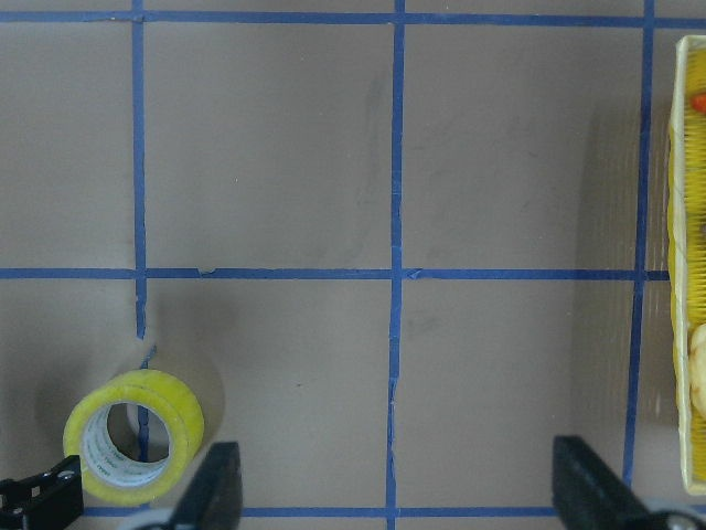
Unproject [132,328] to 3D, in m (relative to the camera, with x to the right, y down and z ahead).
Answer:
(-0.211, 0.059, 0.489)

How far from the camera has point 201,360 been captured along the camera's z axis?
49.3 cm

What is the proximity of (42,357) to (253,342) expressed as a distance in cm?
20.3

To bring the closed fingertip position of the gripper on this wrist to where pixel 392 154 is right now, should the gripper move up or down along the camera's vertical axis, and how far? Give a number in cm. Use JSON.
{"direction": "up", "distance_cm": 16.2}

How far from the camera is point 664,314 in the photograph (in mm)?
497

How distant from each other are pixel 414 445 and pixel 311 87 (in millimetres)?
356

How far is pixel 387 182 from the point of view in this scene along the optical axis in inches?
18.92

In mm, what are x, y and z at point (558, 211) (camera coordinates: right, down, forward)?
(194, -52, 486)

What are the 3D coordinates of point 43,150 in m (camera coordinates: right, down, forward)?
(-0.287, -0.107, 0.471)

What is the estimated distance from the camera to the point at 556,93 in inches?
18.75

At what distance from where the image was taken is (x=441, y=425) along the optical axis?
50.2 centimetres

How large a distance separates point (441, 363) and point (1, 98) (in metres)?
0.478

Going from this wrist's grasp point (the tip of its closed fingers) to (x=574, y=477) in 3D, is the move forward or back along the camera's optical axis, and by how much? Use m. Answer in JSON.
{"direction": "back", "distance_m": 0.030}

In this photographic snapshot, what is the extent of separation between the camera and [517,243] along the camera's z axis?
1.601 feet

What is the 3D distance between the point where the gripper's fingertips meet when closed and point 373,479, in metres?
0.378

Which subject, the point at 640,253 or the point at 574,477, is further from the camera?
the point at 640,253

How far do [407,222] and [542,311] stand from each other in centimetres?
15.7

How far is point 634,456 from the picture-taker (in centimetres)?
50.9

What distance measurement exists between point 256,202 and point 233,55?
13.4cm

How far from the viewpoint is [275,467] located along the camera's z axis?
0.504 m

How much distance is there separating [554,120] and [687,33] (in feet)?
0.484

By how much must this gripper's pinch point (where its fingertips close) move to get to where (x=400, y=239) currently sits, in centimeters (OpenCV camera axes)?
(3.2, -8.4, 32.5)

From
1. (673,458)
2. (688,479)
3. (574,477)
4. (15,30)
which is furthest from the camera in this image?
(673,458)

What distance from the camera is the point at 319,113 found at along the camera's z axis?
1.553 feet

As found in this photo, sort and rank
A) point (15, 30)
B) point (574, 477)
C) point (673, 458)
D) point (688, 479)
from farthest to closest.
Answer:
point (673, 458) > point (15, 30) > point (688, 479) > point (574, 477)

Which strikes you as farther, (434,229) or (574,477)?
(434,229)

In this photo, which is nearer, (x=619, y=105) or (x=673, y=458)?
(x=619, y=105)
